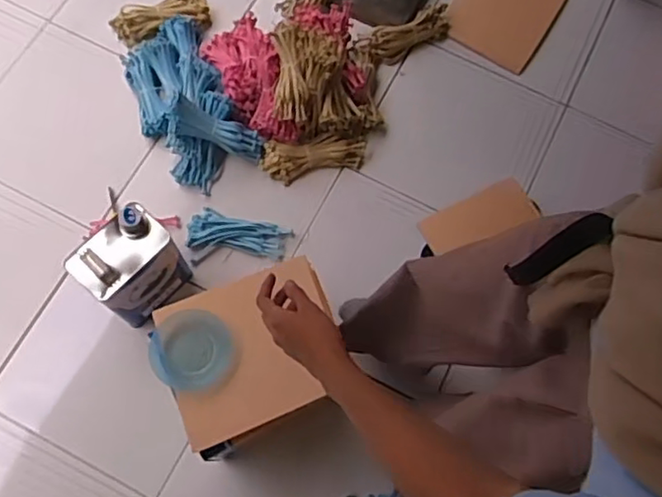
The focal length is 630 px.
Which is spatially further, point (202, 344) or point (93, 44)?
point (93, 44)

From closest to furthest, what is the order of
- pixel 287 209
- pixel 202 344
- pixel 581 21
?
pixel 202 344, pixel 287 209, pixel 581 21

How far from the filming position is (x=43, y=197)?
1.311 meters

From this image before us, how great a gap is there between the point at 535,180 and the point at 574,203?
0.315 feet

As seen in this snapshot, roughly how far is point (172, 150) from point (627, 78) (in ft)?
3.382

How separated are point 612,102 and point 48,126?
1.255 meters

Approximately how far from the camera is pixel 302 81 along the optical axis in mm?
1258

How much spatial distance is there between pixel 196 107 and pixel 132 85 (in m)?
0.211

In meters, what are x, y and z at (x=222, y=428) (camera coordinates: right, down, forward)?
(-0.168, 0.279, 0.966)

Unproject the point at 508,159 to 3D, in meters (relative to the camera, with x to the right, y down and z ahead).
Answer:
(0.393, -0.196, 1.383)

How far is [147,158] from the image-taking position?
1332 millimetres

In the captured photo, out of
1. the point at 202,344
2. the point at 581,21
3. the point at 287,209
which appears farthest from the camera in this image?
the point at 581,21

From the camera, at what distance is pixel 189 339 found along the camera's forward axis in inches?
38.94

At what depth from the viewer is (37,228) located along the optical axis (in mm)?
1291

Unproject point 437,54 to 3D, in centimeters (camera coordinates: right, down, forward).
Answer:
(24.3, -44.0, 142.3)

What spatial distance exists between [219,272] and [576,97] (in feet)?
2.908

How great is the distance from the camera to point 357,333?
1.045 meters

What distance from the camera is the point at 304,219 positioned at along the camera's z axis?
1.308m

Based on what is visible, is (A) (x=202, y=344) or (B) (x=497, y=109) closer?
(A) (x=202, y=344)

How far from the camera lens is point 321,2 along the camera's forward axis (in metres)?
1.403

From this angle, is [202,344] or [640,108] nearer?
[202,344]

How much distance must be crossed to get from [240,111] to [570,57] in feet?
2.529

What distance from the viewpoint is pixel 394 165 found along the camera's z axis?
135.1 centimetres
